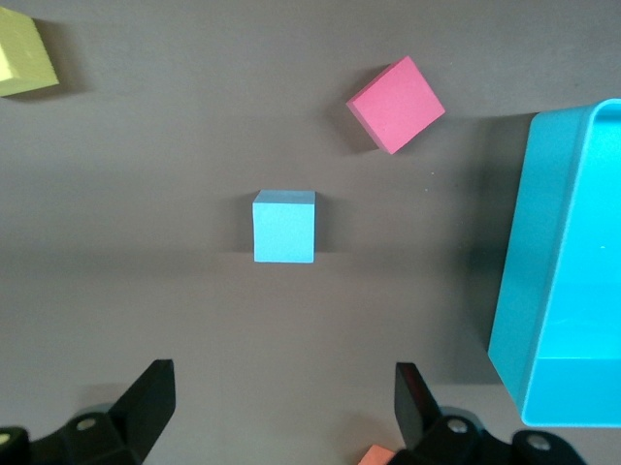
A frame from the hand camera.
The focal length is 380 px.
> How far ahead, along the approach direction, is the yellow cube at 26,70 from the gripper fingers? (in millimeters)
185 millimeters
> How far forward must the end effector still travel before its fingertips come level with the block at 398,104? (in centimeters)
18.5 centimeters
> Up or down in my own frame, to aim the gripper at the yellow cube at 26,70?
up
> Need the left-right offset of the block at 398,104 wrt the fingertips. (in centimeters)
8.8 centimeters to the right
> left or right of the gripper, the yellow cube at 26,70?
left
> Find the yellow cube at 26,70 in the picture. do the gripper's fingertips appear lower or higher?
lower
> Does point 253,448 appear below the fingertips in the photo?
yes
